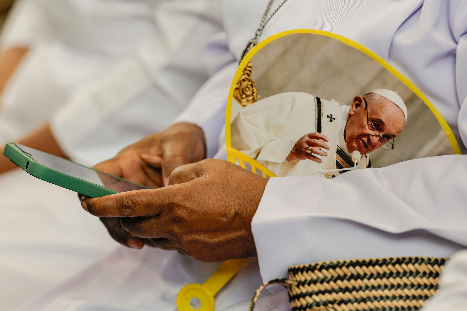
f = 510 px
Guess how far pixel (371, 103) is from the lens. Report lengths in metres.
The estimated depth of pixel (371, 103) from the camera is 0.455 metres.
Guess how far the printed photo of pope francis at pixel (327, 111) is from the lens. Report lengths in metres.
The estimated depth of the printed photo of pope francis at pixel (327, 111) from the camera is 0.470 metres.
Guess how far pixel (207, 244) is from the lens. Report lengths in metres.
The estimated depth of pixel (207, 244) from the camera is 0.446 metres.
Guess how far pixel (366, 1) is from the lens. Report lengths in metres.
The estimated depth of pixel (366, 1) from the camera is 0.490 metres.
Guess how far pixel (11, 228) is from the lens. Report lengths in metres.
The estimated depth of pixel (11, 228) from the camera is 0.612 metres.
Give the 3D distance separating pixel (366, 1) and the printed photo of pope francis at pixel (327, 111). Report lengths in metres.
The straight-line distance between pixel (366, 1) and the printed photo of pope francis at pixel (327, 111) is 0.118 metres.
